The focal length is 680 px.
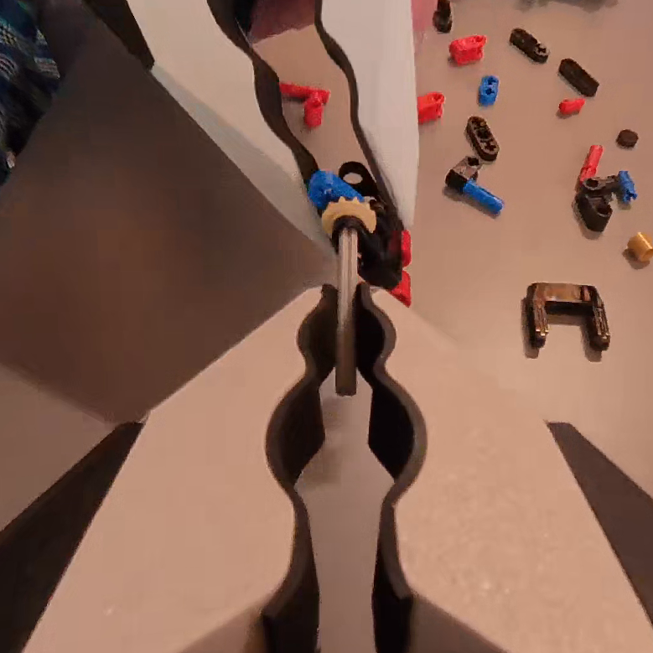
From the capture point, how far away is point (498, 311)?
22.9 centimetres

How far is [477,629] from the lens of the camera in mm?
65

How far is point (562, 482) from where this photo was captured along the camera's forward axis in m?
0.08

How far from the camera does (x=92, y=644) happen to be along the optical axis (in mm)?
65

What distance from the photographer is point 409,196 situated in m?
0.17

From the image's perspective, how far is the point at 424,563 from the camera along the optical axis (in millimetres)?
73

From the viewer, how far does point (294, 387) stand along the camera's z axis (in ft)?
0.33

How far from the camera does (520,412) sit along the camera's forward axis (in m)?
0.10
